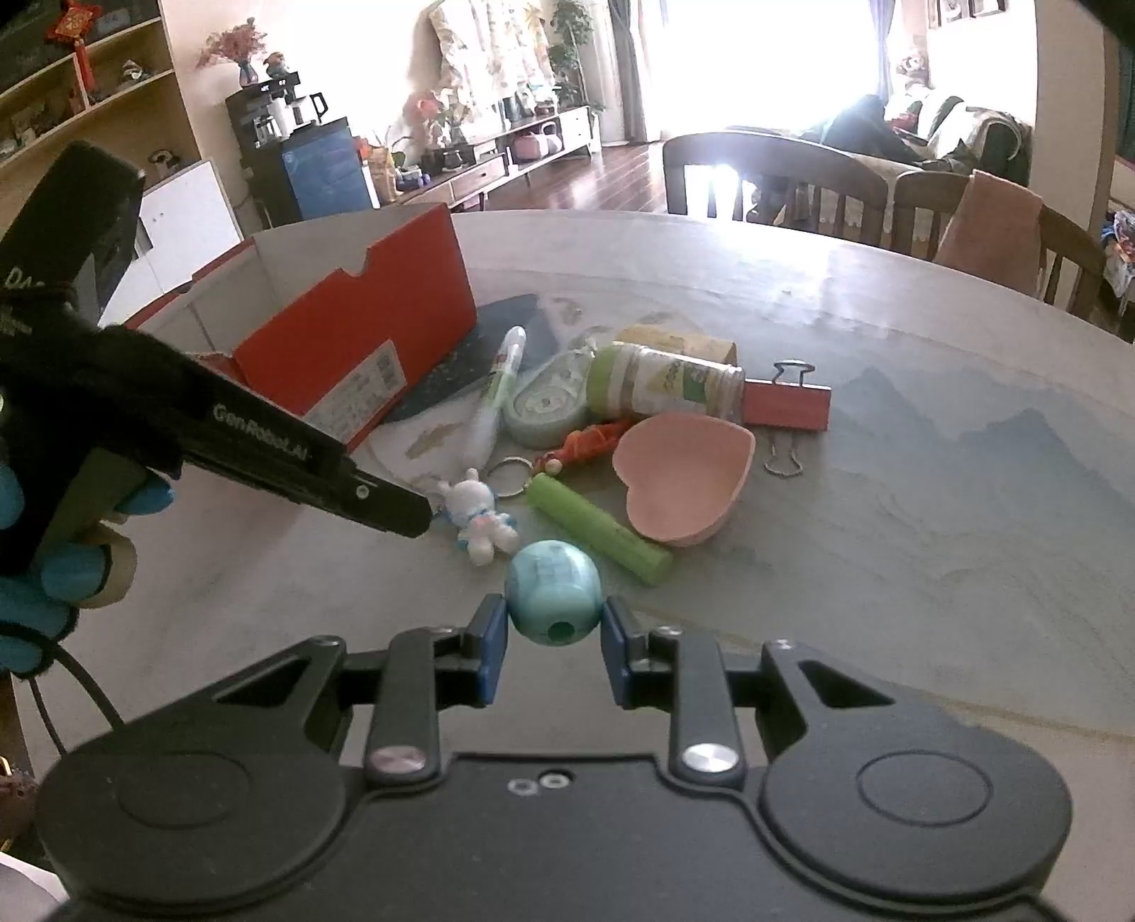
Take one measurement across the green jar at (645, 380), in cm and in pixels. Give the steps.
Real span ≈ 8.4 cm
Endpoints: (587, 380), (744, 380)
Span in pixels = 744 - 587 = 157 px
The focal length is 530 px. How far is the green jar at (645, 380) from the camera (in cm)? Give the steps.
Distance = focal length × real span / span in pixels = 530 × 8.4 / 157 = 28.4 cm
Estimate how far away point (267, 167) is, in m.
1.79
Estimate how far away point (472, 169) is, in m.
2.76
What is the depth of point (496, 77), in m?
2.88
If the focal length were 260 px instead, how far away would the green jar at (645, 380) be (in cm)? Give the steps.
Distance = focal length × real span / span in pixels = 260 × 8.4 / 157 = 13.9 cm
